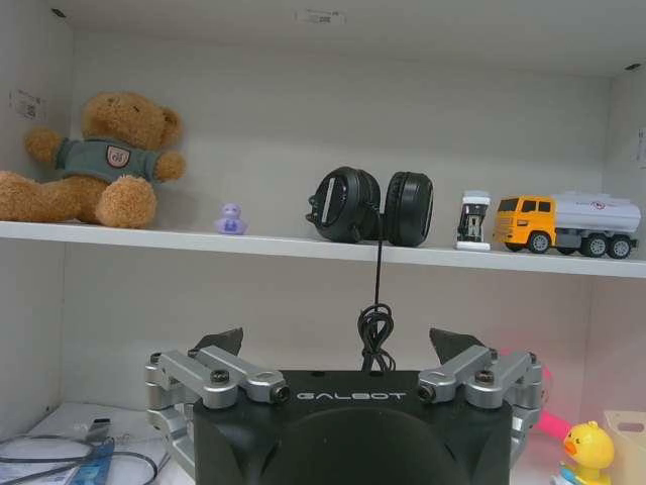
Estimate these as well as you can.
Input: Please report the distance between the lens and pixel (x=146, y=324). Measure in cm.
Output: 69.8 cm
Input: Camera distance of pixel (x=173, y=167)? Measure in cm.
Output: 59.4 cm
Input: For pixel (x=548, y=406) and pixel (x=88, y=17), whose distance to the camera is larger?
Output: Pixel (x=548, y=406)
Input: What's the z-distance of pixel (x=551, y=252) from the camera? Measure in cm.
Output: 61.8 cm
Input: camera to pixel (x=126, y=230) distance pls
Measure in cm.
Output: 45.8 cm
